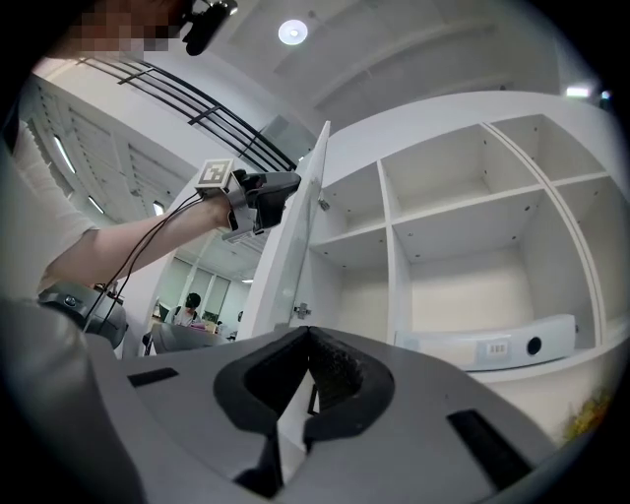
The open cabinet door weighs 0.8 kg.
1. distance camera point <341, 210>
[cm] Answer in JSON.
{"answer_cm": 73.7}
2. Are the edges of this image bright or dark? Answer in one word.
Dark
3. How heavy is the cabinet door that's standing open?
The open cabinet door weighs 0.8 kg.
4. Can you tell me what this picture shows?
A wide-angle view from a gripper shows a person's arm, fitted with a wired device, reaching up to the open door of a white cabinet in a large indoor space.
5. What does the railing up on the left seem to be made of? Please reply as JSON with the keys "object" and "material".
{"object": "railing", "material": "metal"}
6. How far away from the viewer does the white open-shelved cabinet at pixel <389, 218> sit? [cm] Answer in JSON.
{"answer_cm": 34.2}
